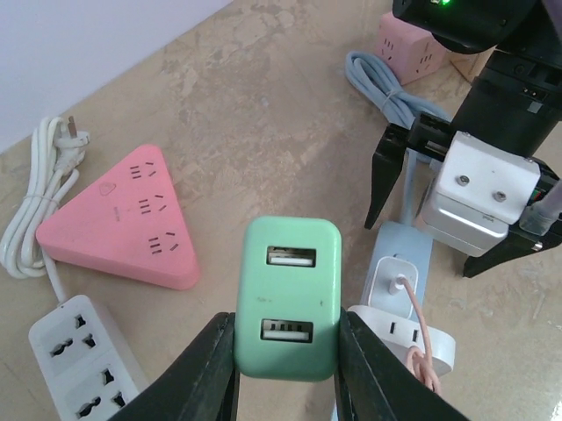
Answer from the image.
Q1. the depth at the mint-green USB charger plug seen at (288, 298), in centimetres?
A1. About 8.3 cm

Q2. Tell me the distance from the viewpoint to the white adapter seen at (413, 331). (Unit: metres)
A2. About 0.204 m

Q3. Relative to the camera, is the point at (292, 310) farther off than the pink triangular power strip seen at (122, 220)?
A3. No

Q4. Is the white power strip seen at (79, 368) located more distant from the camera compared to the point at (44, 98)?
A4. No

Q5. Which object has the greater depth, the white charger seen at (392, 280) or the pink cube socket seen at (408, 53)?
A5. The pink cube socket

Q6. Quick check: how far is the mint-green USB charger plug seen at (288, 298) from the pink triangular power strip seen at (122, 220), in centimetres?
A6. About 25.2 cm

